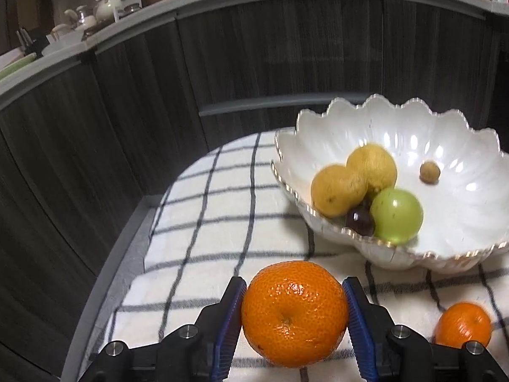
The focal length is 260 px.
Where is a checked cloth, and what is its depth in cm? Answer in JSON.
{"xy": [225, 221], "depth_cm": 28.0}
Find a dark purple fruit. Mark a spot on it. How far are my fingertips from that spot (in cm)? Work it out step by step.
Where the fingertips would meet: pixel (293, 284), depth ≈ 13.1 cm
Dark purple fruit: pixel (358, 218), depth ≈ 20.6 cm
Ahead = object depth - fingertip depth = 20.6 - 13.1 = 7.5 cm
Right of the fingertips ≈ 5.3 cm
Down from the fingertips ≈ -3.3 cm
Distance = sqrt(ahead^2 + right^2 + down^2) = sqrt(7.5^2 + 5.3^2 + (-3.3)^2) = 9.8 cm
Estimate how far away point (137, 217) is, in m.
0.983
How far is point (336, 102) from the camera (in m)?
0.330
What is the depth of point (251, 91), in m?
0.720
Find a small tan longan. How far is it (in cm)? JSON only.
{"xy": [431, 171], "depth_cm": 27.5}
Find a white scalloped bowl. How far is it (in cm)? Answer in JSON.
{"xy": [475, 211], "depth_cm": 24.1}
